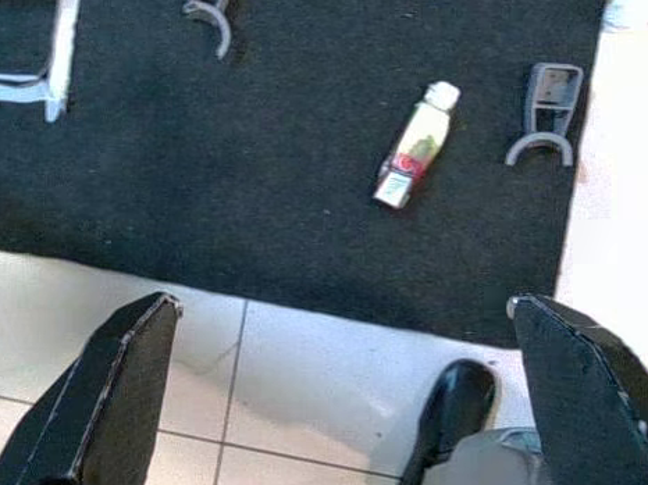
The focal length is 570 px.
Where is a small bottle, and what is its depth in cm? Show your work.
Pixel: (413, 146)
Edges: (385, 205), (451, 86)
Apparent size = √((451 - 385)² + (205 - 86)²) = 136 px
Actual size ≈ 15.6 cm
Depth = focal length · actual size / apparent size = 570 · 15.6 / 136 = 65.4 cm
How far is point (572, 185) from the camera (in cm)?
64.9
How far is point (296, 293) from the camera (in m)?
0.665
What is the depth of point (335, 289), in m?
0.659
